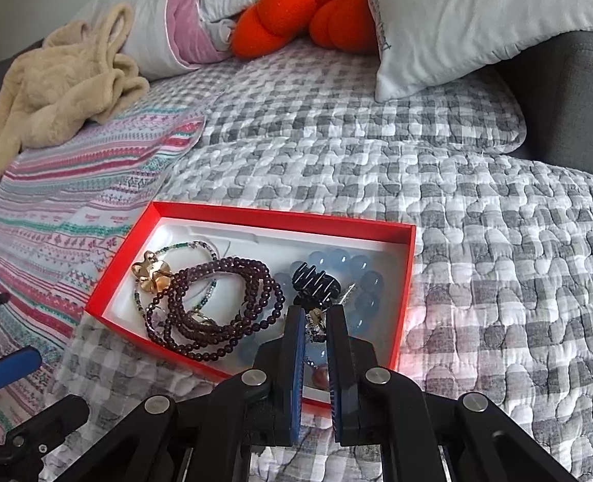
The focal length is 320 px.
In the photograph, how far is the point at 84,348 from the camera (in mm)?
213

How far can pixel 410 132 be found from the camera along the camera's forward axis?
12.55 inches

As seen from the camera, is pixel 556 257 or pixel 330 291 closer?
pixel 330 291

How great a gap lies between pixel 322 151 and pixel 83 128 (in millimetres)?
728

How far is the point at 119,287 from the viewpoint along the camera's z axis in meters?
0.19

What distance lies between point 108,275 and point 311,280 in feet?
0.44

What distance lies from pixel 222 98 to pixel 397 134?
31.0cm

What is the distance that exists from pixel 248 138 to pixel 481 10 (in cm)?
31.9

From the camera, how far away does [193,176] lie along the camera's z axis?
0.33 meters

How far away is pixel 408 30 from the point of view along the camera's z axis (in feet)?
0.92

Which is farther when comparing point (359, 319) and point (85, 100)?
point (85, 100)

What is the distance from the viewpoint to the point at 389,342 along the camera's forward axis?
0.416ft

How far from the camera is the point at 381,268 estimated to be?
0.501 ft

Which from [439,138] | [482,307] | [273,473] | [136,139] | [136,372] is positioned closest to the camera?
[273,473]

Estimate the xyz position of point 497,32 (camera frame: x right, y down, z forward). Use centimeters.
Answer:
(19.9, -21.2, 21.7)

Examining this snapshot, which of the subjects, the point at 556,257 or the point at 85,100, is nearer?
the point at 556,257

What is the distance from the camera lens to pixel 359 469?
12.8 centimetres

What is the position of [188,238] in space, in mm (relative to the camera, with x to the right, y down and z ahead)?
(-75, -2, 208)

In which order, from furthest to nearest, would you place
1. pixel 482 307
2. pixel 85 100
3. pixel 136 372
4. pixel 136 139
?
pixel 85 100, pixel 136 139, pixel 136 372, pixel 482 307

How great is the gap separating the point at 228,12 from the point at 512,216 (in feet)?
2.66

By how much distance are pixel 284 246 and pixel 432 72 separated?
0.28 metres

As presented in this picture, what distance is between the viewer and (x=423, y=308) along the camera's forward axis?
0.580ft

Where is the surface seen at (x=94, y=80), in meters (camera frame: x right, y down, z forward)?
(-0.480, -0.368, 0.557)
